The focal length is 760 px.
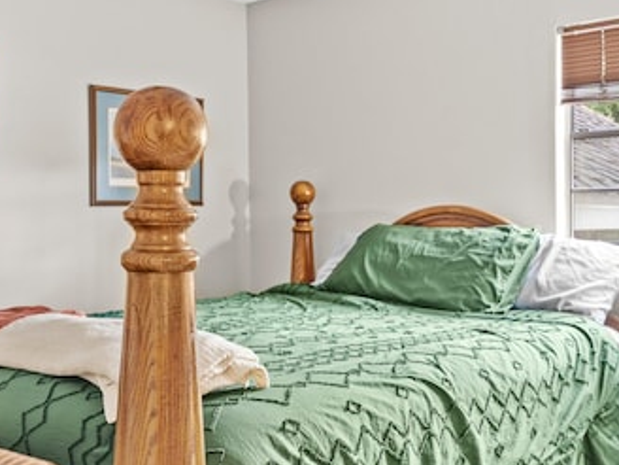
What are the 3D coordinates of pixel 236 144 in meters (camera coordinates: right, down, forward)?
(-0.41, -0.49, 4.22)

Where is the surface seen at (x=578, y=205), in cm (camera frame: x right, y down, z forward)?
(112, -11, 319)

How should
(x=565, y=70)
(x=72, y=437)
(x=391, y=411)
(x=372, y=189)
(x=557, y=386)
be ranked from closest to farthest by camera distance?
(x=72, y=437) → (x=391, y=411) → (x=557, y=386) → (x=565, y=70) → (x=372, y=189)

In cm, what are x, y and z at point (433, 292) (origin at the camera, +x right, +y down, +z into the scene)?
(44, 21, 275)

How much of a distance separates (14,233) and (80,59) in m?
0.87

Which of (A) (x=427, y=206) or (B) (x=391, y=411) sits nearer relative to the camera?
(B) (x=391, y=411)

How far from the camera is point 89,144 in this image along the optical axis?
11.5ft

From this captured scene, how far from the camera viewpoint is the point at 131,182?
366cm

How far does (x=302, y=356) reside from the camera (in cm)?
177

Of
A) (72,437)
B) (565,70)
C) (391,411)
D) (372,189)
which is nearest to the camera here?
(72,437)

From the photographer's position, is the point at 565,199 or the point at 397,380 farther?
the point at 565,199

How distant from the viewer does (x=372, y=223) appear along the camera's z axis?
12.2 feet

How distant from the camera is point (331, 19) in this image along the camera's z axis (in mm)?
3881

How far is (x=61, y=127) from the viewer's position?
11.1 feet

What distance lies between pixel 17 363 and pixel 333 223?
8.32ft

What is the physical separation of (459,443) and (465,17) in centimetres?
230

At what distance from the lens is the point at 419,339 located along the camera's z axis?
2053 millimetres

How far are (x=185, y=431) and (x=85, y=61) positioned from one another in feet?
9.80

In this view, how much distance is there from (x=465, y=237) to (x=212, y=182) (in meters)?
1.64

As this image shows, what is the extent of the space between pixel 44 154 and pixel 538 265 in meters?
2.15

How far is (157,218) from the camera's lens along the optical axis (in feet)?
2.61

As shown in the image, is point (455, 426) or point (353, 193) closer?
point (455, 426)

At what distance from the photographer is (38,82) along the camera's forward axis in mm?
3313
